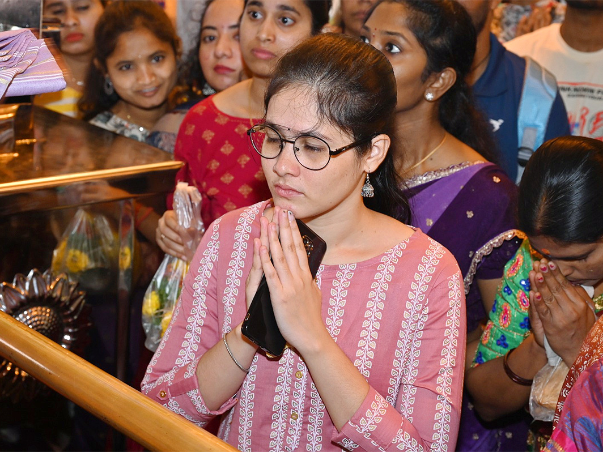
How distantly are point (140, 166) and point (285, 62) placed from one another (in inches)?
35.9

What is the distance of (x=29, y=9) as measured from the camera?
78.5 inches

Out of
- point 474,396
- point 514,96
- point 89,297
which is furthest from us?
point 514,96

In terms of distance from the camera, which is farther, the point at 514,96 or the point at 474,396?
the point at 514,96

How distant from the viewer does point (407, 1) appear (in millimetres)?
1935

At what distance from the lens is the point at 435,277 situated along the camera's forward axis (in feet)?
4.20

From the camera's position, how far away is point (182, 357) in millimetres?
1341

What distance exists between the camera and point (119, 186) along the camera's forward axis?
2.01m

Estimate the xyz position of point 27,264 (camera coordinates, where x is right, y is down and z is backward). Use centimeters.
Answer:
(-76, 11, -195)

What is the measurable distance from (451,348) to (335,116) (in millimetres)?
458

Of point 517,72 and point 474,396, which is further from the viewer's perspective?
point 517,72

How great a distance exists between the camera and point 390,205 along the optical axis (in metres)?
1.48

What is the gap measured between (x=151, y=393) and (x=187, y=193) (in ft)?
2.69

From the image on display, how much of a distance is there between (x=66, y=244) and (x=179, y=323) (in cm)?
80

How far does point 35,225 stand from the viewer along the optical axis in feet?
6.25

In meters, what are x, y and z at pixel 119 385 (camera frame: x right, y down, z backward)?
(-0.25, 0.22, -0.96)

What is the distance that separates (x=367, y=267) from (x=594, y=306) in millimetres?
642

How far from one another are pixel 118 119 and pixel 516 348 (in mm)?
1880

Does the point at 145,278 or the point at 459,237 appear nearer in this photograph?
the point at 459,237

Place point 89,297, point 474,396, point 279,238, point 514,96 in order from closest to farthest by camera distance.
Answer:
1. point 279,238
2. point 474,396
3. point 89,297
4. point 514,96

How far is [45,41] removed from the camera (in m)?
1.40

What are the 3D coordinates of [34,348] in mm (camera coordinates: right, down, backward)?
(-397, 182, -1046)

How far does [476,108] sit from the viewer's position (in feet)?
7.03
